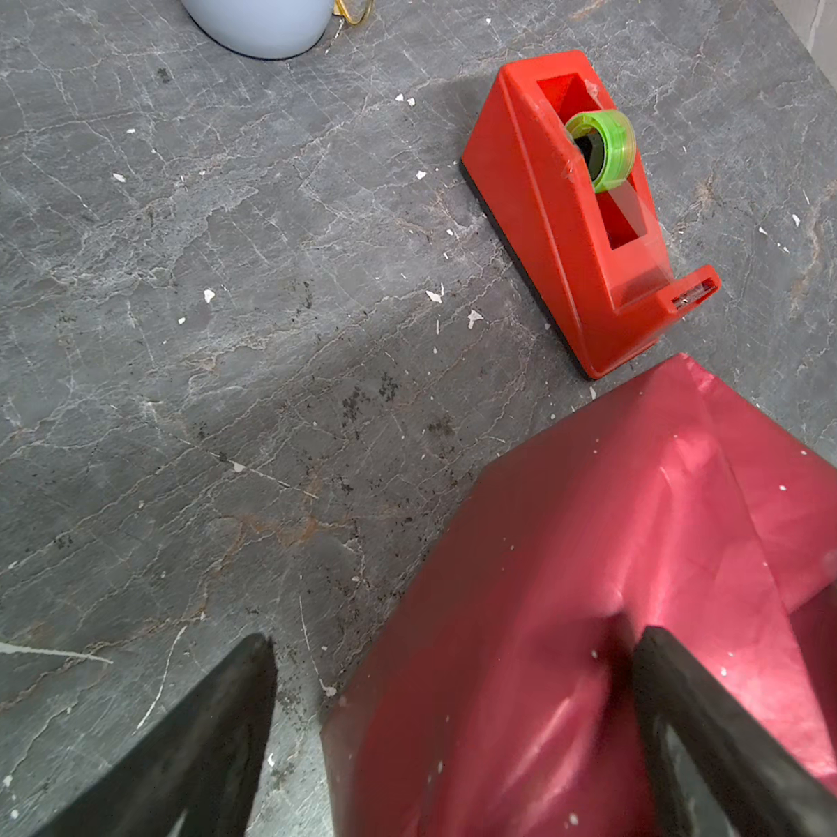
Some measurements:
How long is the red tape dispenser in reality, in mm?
Looks like 149 millimeters.
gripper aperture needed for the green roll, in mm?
roughly 28 millimeters
